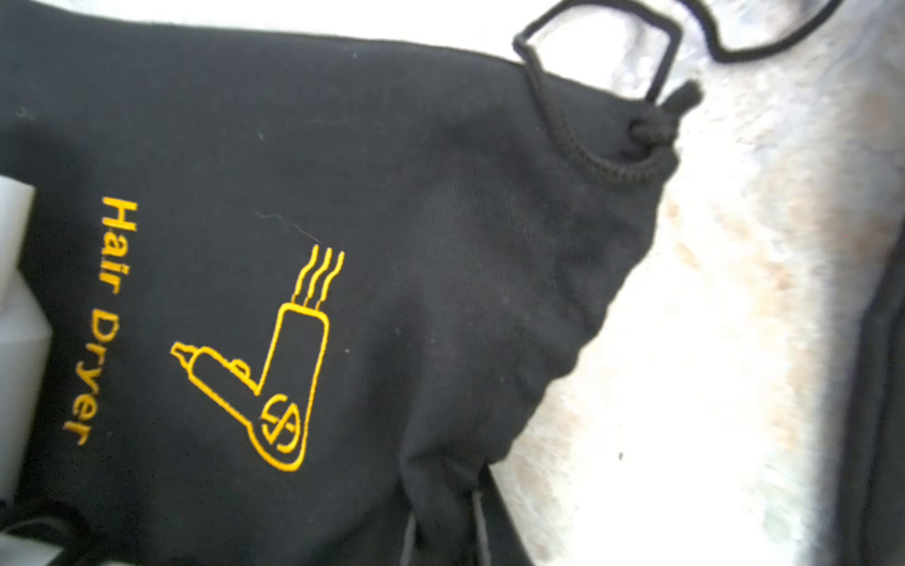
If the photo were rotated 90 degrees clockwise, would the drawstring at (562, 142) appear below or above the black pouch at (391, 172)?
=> Below.
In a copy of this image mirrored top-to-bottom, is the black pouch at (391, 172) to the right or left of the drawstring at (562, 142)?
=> Left.
